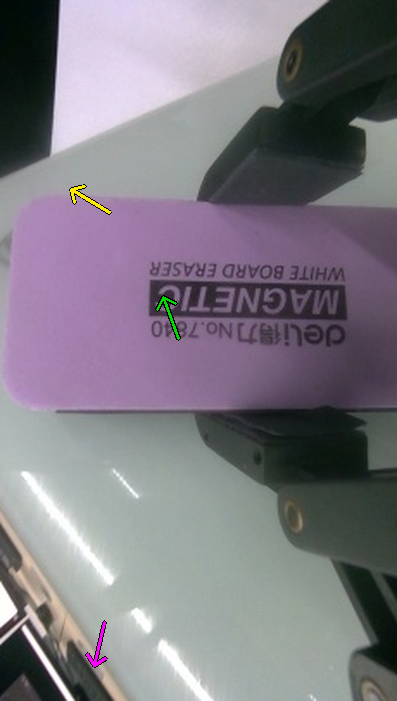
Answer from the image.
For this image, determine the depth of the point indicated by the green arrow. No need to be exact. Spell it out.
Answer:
eight centimetres
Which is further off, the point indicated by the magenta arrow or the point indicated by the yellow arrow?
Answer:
the point indicated by the magenta arrow
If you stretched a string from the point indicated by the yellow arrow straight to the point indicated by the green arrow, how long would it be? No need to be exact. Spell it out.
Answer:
ten centimetres
